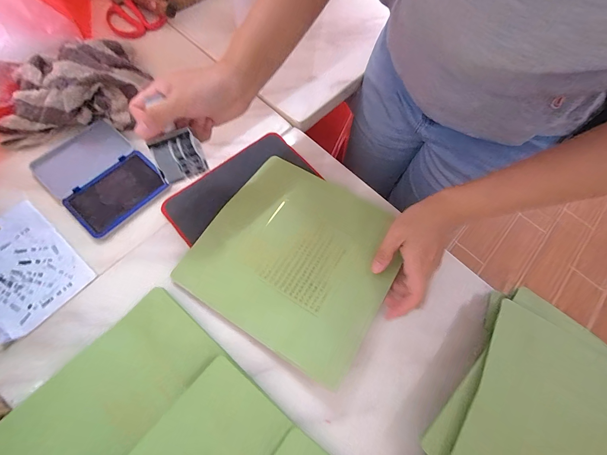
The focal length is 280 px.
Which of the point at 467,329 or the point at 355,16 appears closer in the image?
the point at 467,329

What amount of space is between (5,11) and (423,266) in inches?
28.13

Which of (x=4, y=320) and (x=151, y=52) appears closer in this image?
(x=4, y=320)

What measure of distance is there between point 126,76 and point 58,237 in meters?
0.250

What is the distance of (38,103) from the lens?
0.387 meters

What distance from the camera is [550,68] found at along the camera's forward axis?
188mm

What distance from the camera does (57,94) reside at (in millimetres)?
386

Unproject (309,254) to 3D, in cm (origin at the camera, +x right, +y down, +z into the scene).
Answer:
(0.7, 3.4, 35.5)

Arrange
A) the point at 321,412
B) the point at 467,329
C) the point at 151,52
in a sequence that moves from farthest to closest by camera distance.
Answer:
1. the point at 151,52
2. the point at 467,329
3. the point at 321,412

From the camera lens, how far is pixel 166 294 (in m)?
0.334

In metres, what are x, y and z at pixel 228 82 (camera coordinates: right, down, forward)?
(-0.075, -0.145, 0.277)

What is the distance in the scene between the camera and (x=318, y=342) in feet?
1.027

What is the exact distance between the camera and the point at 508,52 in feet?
0.648

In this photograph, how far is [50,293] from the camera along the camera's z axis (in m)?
0.331

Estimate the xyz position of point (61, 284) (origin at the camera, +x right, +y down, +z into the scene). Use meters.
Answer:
(-0.294, 0.069, 0.336)

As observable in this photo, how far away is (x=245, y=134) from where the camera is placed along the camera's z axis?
1.495 ft

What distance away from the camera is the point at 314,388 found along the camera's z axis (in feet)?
1.025

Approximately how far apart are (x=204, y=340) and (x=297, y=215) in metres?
0.189

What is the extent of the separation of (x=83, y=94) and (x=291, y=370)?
0.461 metres

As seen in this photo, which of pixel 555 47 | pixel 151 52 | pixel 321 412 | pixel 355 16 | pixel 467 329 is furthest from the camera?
pixel 355 16

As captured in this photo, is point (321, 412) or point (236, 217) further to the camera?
point (236, 217)

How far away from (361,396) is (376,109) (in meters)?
0.460

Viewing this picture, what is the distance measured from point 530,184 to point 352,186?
0.201m
